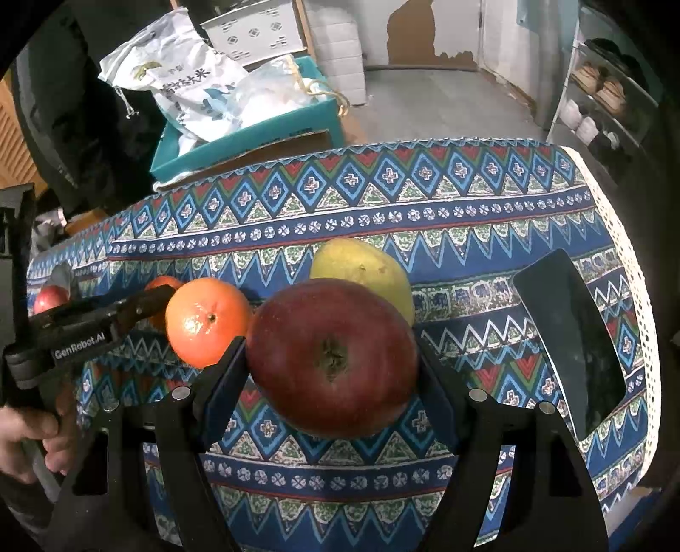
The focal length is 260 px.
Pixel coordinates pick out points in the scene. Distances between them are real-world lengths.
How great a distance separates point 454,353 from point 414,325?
0.124ft

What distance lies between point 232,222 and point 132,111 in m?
0.405

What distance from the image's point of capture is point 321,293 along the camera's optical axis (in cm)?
9.8

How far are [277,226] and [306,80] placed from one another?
0.269 metres

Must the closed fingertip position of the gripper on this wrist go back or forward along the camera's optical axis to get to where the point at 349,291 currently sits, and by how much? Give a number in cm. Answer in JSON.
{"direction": "back", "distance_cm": 3.1}

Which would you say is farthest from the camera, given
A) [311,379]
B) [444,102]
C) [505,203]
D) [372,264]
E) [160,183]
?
[444,102]

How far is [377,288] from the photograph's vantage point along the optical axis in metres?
0.142

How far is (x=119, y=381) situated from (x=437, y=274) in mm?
310

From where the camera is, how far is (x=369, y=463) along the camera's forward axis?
0.143 meters

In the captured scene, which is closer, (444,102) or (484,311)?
(484,311)

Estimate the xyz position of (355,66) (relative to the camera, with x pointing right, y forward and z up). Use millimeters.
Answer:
(104, 771, 802)

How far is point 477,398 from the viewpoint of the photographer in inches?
2.72

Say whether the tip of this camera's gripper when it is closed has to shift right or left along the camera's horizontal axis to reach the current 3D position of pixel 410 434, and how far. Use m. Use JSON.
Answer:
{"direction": "right", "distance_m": 0.055}

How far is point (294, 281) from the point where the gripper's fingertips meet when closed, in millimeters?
97

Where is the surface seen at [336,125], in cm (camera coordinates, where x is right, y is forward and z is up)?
(1.3, 39.3, 25.1)

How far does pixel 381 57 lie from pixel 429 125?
68.9cm

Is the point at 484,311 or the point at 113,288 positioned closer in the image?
the point at 484,311

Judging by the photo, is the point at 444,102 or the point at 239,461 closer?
the point at 239,461

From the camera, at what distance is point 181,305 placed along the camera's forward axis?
15.7cm

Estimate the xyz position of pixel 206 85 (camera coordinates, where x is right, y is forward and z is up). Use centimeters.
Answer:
(-24.1, 37.5, 37.3)

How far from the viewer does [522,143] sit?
0.208 m

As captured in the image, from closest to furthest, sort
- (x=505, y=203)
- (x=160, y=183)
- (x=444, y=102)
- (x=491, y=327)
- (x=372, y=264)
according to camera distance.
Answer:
(x=372, y=264) → (x=491, y=327) → (x=505, y=203) → (x=160, y=183) → (x=444, y=102)

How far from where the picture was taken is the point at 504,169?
208mm

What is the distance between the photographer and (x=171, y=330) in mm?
158

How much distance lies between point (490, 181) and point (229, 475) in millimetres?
344

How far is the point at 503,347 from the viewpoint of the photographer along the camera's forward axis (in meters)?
0.161

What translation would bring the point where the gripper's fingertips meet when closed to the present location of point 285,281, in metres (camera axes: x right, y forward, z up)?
(-0.037, 0.088, 0.031)
